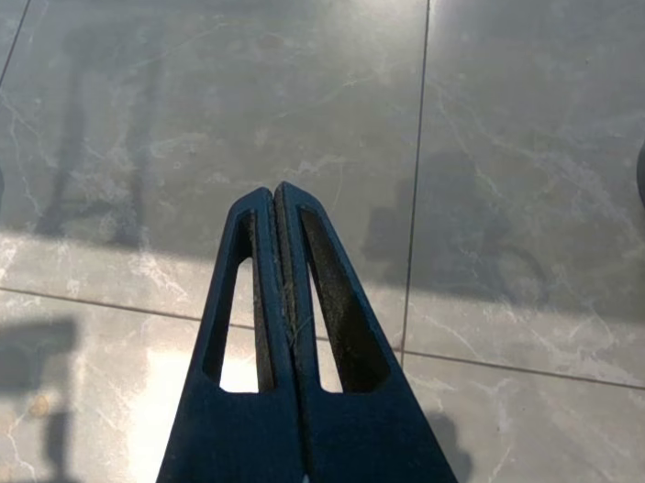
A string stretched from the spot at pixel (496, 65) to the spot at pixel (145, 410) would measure 25.1 in.
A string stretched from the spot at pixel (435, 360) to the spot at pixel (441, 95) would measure 13.8 in.
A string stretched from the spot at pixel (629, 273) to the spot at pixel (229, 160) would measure 19.5 in.
